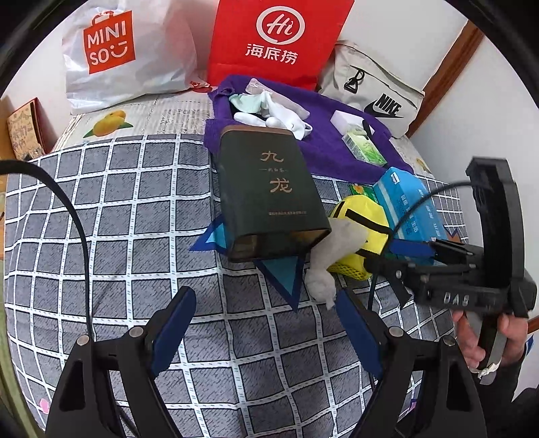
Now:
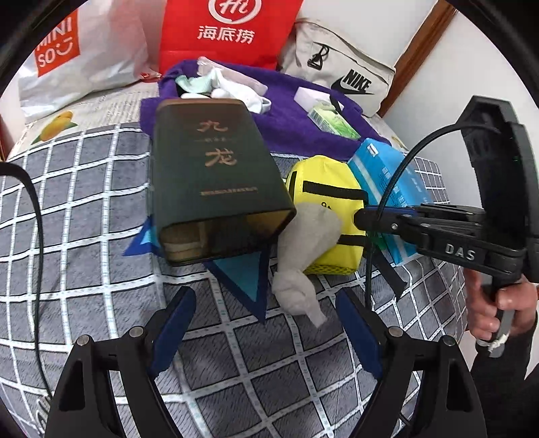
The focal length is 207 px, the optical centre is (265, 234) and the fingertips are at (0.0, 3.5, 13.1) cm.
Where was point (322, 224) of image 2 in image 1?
[345, 235]
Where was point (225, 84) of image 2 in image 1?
[273, 107]
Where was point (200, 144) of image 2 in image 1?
[264, 172]
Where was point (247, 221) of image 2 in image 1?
[292, 233]
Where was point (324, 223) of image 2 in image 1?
[347, 234]
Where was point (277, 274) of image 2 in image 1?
[309, 271]
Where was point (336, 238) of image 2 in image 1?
[355, 248]
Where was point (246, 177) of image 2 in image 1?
[298, 203]
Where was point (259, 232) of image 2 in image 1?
[299, 240]
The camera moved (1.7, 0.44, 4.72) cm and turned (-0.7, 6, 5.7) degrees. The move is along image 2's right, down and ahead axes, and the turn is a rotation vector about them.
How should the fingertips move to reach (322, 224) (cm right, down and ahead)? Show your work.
Same point in image 1: (345, 235)
Lens distortion: small
Without the rotation = (345, 235) rotated by (0.7, -6, -5.7) degrees = (321, 226)
Parallax in y = 226 - 224 = 2 px, too small to triangulate
Estimated depth ≈ 15.0 cm
Right of the camera ≈ 4.3 cm
Down from the camera ≈ -0.7 cm
From the fingertips = (right, down, depth) - fingertips = (4.3, -0.7, 15.0) - (0.0, 3.5, 13.1) = (4.3, -4.2, 1.9) cm
Would closing now pinch that exact spot? no
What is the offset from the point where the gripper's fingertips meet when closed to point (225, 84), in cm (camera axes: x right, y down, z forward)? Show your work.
Same point in image 1: (273, 107)
Lens distortion: too large to triangulate
Estimated depth ≈ 20.2 cm
Right of the camera ≈ -5.0 cm
Down from the camera ≈ -18.5 cm
From the fingertips = (right, down, depth) - fingertips = (-5.0, -18.5, 20.2) - (0.0, 3.5, 13.1) = (-5.0, -22.0, 7.1) cm
Would closing now pinch that exact spot? no
